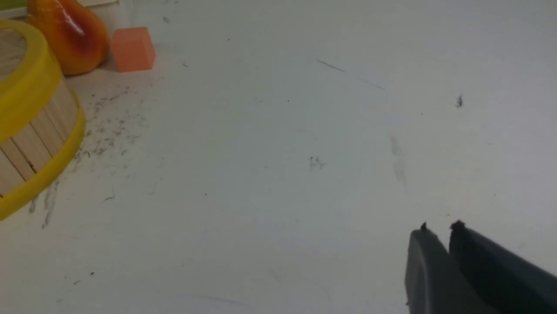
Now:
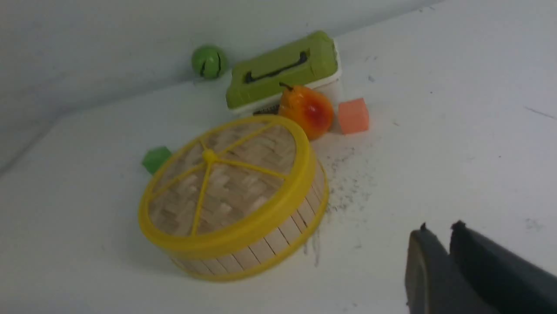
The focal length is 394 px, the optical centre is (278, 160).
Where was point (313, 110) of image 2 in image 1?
[77, 30]
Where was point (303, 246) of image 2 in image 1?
[31, 201]
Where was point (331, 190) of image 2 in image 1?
[88, 132]
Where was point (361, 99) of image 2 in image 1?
[144, 28]
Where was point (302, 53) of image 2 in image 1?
out of view
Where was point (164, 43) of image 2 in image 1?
out of view
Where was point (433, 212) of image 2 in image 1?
[210, 156]
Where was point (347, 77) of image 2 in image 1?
[138, 16]
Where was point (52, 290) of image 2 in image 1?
out of view
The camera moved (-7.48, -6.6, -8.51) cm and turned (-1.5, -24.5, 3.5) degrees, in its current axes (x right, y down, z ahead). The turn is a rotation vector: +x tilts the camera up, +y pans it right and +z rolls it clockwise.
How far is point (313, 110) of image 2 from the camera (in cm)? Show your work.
Match in image 1: (77, 30)
Lens distortion: small
With the camera's turn undone = (77, 30) rotated by (1.5, 24.5, -3.5) degrees = (253, 40)
Disparity in y = 40 - 110 = -70 px
Pixels from centre = 40 - 160 = -120 px
Depth = (focal length · move down - pixels from centre · move ahead) / disparity = (394 · (-6.6) - (-120) · (-8.51)) / (-70) = (-2600.4 - 1021.2) / (-70) = -3621.6 / (-70) = 51.7 cm
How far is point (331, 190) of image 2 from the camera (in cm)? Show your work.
Match in image 1: (88, 132)
Lens distortion: small
With the camera's turn undone = (88, 132) rotated by (1.5, 24.5, -3.5) degrees = (268, 130)
Disparity in x = 268 - 331 = -63 px
Pixels from centre = 268 - 278 = -10 px
Depth = (focal length · move right - pixels from centre · move ahead) / disparity = (394 · (-7.48) - (-10) · (-8.51)) / (-63) = (-2947.12 - 85.1) / (-63) = -3032.22 / (-63) = 48.1 cm
